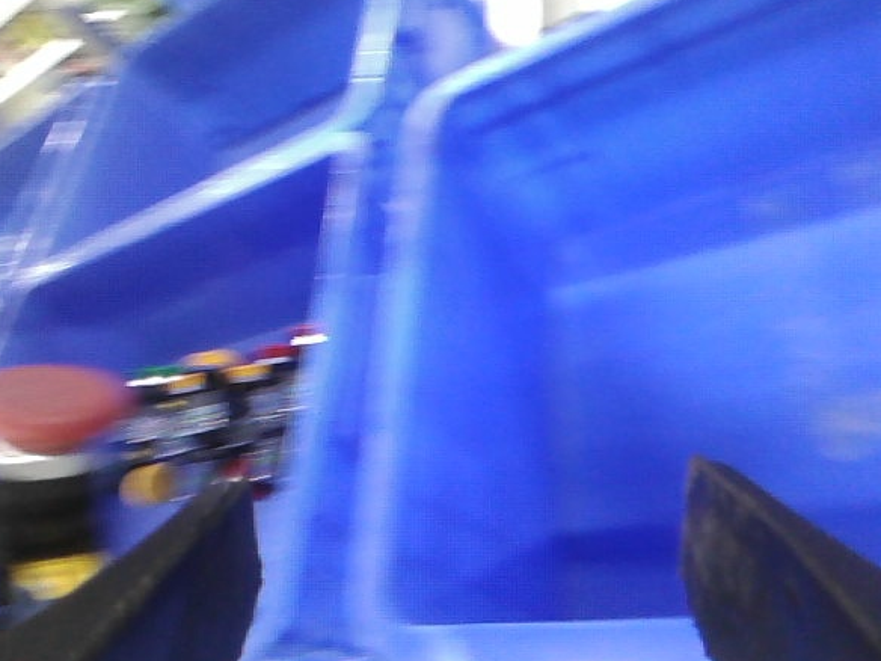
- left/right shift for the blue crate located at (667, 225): Right 14.0 cm.
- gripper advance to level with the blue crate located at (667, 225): 40.5 cm.
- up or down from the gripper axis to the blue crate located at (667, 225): Down.
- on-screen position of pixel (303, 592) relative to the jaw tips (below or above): Below.
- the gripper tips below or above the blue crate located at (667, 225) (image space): Below.
